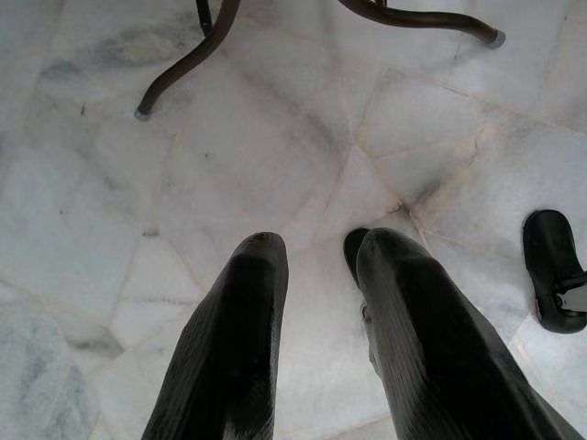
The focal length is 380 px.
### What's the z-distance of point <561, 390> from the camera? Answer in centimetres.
Looks like 60.3 cm.

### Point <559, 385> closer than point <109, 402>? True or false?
true

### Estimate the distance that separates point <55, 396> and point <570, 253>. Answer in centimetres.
Somewhere around 95.8 cm.

